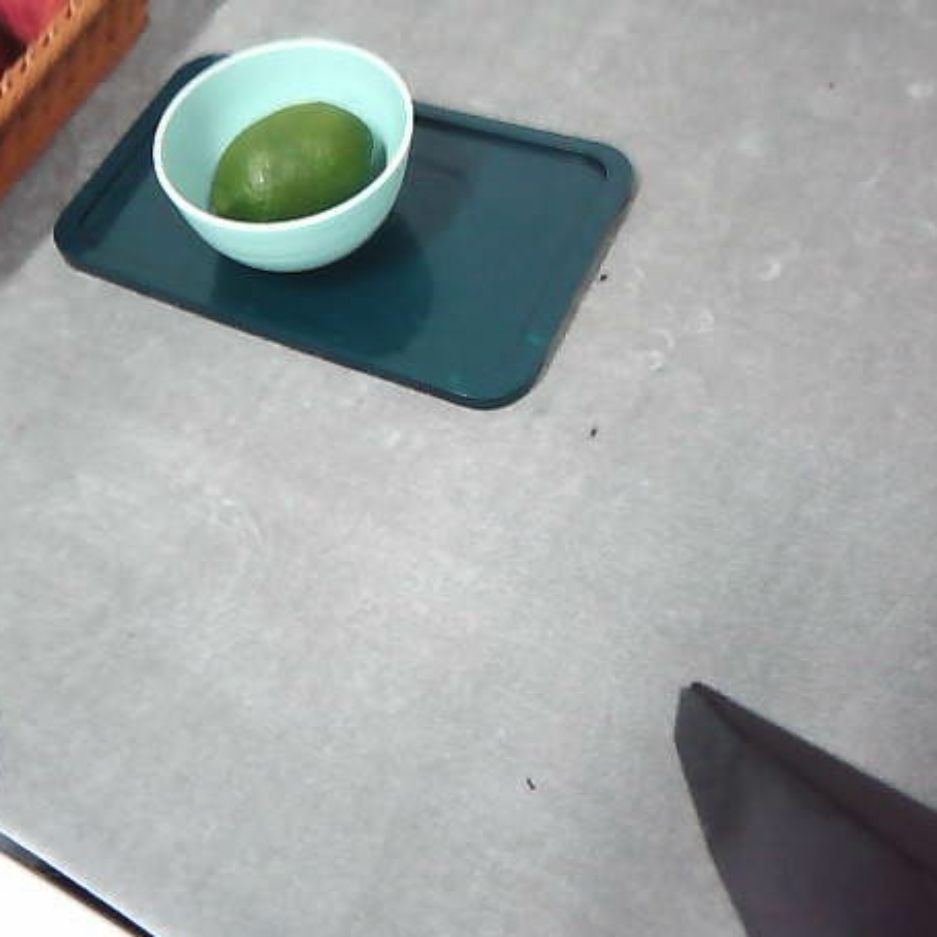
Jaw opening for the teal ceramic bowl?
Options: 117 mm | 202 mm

117 mm

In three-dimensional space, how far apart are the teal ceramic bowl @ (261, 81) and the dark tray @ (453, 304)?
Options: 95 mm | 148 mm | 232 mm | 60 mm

148 mm

